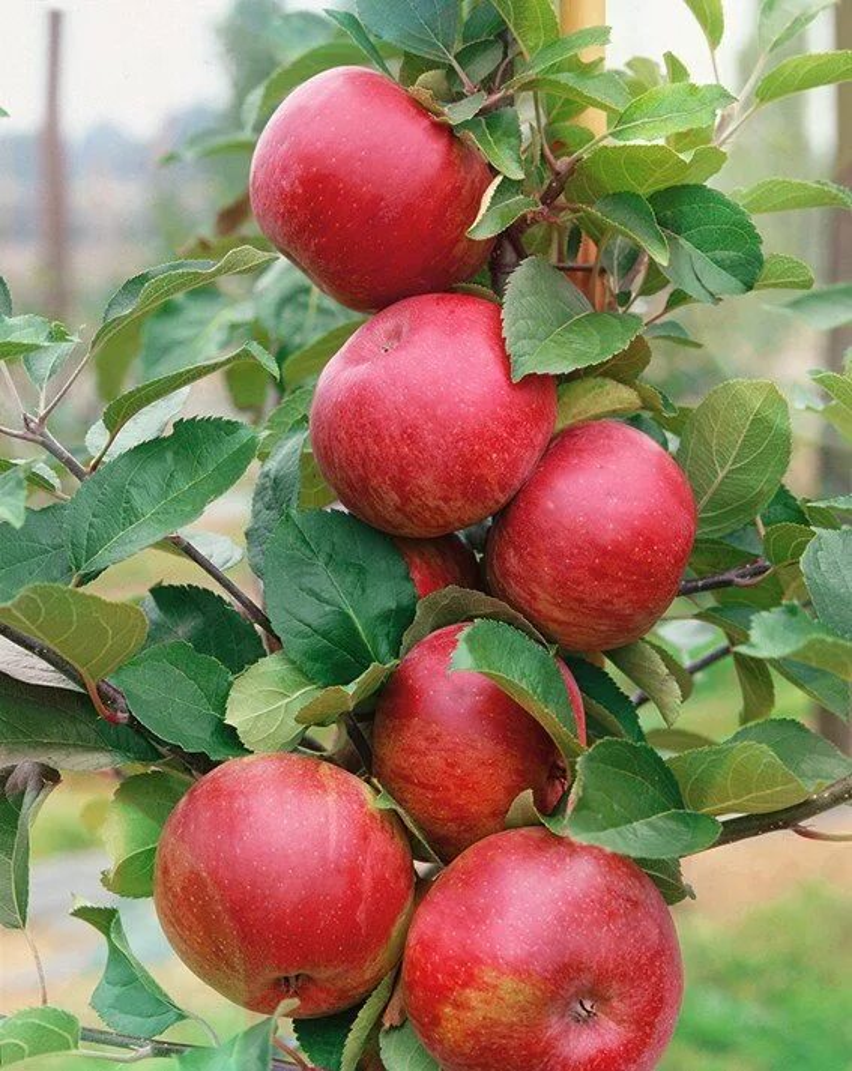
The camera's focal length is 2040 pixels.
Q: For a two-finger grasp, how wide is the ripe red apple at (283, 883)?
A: approx. 7.7 centimeters
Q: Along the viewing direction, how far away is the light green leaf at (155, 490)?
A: approx. 62.0 centimeters
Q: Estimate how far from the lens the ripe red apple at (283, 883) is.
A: approx. 57.5 centimeters
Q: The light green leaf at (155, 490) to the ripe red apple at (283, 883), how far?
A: approx. 12.8 centimeters
